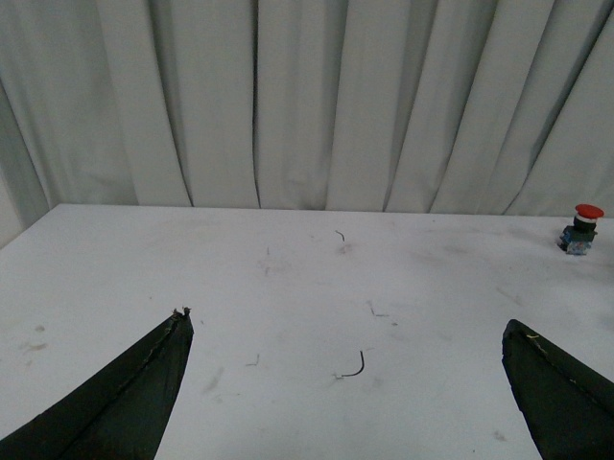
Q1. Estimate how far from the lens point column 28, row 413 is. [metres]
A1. Roughly 0.350 metres from the viewpoint.

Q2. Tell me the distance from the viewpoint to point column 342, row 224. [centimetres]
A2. Around 66.4 centimetres.

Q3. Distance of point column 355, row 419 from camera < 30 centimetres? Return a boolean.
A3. false

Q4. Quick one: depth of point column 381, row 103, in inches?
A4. I'd say 22.6 inches.

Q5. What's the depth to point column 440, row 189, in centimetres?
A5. Approximately 67.4 centimetres.

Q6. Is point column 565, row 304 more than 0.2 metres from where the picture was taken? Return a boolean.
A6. true

